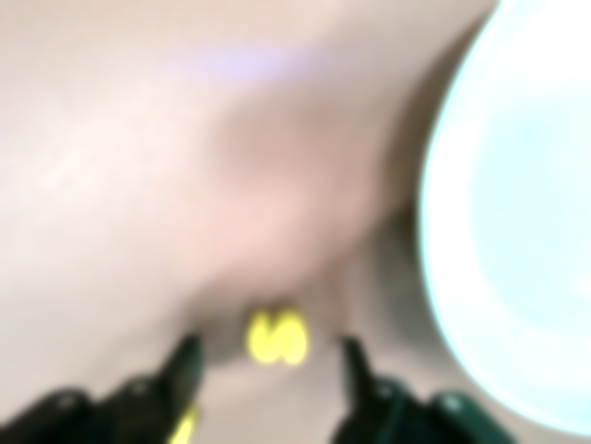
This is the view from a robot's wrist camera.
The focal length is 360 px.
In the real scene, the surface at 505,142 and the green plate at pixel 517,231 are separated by 3.7 cm, point to point.
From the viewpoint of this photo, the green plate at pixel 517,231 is 14.2 cm away.
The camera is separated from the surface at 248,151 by 13.4 cm.
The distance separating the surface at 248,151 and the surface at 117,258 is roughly 6.8 cm.
